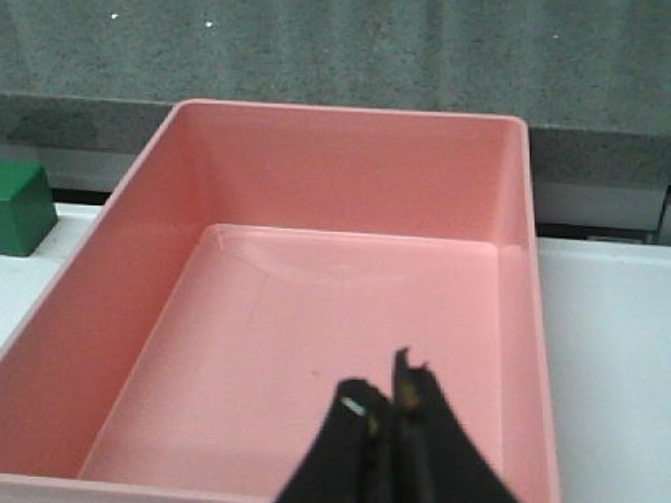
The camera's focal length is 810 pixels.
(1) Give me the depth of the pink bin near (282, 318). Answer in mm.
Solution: Approximately 527 millimetres
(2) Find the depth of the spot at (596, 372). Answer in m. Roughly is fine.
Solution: Approximately 0.49 metres
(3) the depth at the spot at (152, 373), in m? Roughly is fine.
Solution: Approximately 0.49 metres
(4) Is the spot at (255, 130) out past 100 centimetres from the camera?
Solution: No
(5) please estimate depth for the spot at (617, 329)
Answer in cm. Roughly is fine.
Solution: Approximately 52 centimetres
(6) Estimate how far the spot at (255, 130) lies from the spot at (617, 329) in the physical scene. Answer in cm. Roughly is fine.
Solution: Approximately 27 centimetres
